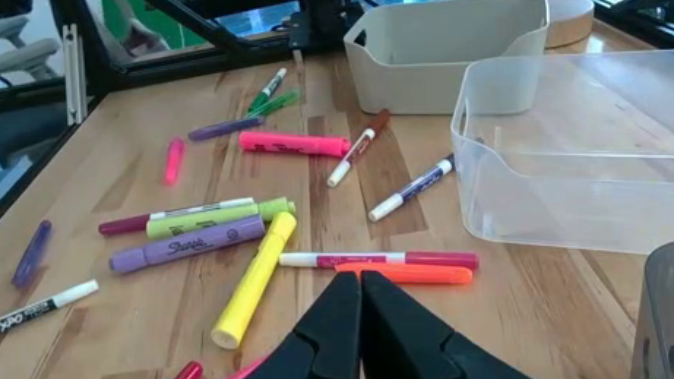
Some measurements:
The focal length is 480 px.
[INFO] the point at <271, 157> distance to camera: 0.481 meters
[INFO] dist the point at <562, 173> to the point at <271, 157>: 0.264 meters
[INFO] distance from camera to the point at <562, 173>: 0.385 meters
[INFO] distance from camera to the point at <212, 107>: 0.615 meters
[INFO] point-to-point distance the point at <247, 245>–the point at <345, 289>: 0.282 meters
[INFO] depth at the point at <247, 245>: 0.365 meters
